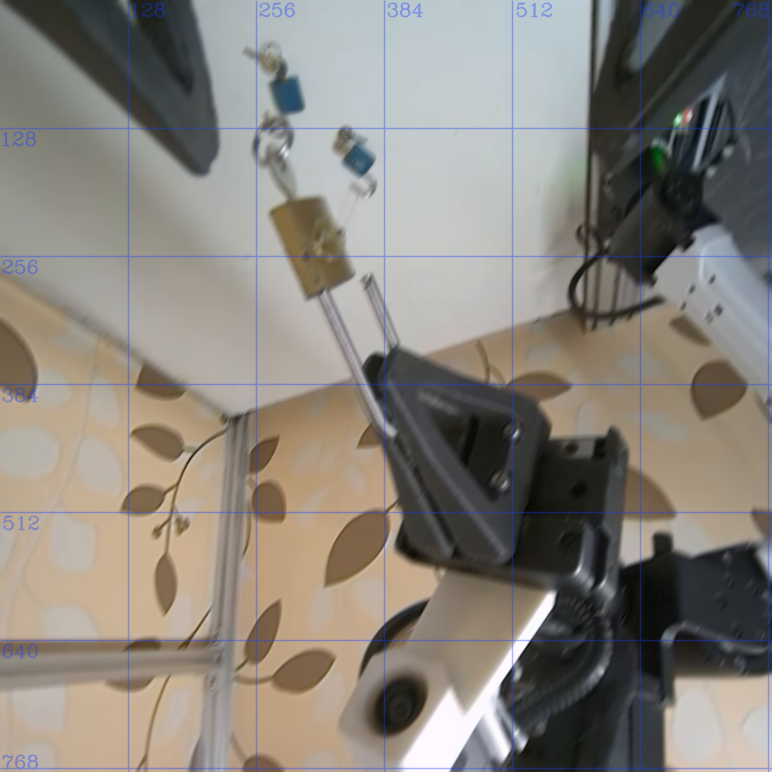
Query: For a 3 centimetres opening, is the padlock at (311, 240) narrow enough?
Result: Yes
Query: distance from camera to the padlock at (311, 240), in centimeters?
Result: ~12.8 centimetres
